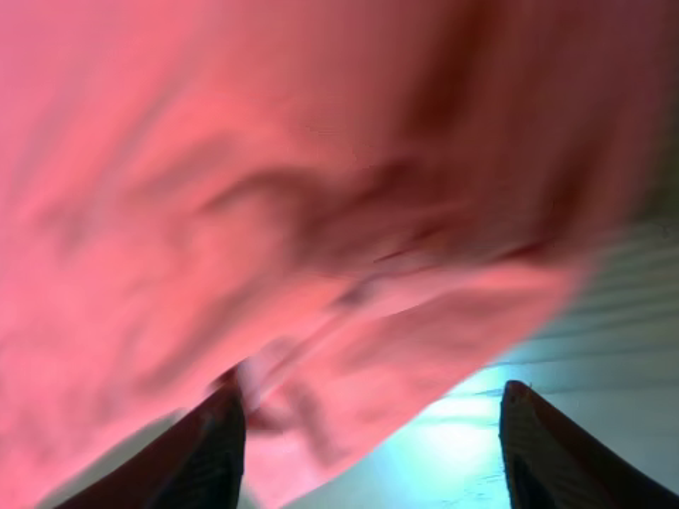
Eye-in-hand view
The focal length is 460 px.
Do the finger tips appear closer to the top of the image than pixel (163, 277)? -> no
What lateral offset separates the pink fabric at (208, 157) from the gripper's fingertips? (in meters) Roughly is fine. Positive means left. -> 0.06
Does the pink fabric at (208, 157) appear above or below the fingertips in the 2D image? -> above
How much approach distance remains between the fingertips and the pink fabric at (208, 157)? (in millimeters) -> 92
